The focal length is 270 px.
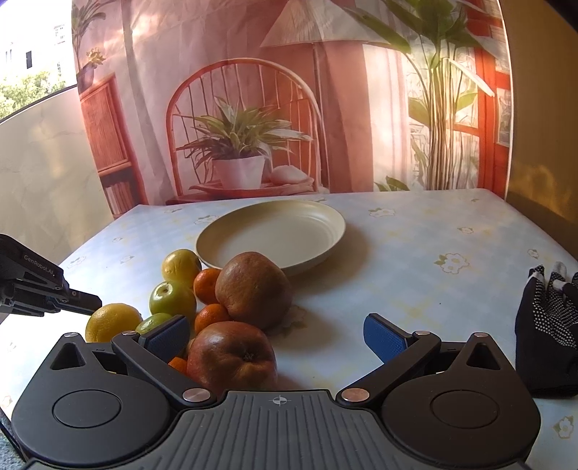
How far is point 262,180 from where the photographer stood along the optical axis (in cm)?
65.2

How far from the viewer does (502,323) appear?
0.586 ft

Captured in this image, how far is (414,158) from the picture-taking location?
21.77 inches

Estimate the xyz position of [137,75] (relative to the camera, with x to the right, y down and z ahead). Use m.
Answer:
(-0.379, -0.481, 0.546)

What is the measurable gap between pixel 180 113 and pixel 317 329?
63.1cm

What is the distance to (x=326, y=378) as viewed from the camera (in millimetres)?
184

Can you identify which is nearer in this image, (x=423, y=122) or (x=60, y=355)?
(x=60, y=355)

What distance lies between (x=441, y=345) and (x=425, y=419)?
0.144 feet

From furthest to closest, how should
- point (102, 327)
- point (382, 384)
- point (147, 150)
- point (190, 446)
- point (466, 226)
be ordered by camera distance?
point (147, 150) → point (466, 226) → point (102, 327) → point (382, 384) → point (190, 446)

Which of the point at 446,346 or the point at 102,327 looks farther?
the point at 102,327

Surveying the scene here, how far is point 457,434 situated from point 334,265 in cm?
27.1

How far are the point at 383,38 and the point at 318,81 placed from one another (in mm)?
188

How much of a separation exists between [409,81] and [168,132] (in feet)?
2.013

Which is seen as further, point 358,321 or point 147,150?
point 147,150

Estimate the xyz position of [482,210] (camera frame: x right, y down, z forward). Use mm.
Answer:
(358, -72, 366)

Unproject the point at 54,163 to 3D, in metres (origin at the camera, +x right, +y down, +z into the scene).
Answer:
(-0.868, -0.346, 0.744)

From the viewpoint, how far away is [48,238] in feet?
2.641

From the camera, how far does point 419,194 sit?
45.8 cm

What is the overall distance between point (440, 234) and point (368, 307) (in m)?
0.182

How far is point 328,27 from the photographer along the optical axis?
424mm

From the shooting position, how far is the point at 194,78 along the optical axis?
0.540 metres

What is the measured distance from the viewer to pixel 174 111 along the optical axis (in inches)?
23.52

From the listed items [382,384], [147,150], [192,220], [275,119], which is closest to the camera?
[382,384]
